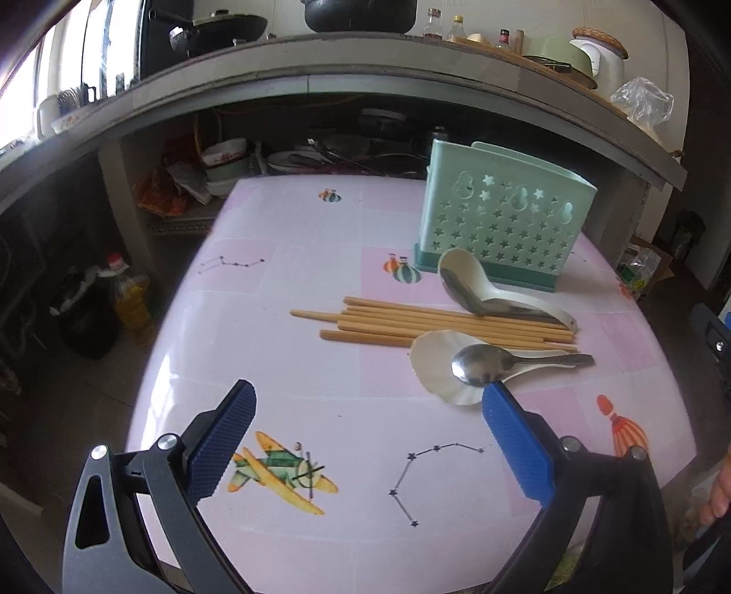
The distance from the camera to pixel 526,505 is 13 cm.
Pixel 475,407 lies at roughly 19 cm from the camera.
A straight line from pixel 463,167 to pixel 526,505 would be 28 cm long.
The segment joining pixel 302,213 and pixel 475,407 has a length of 34 cm.
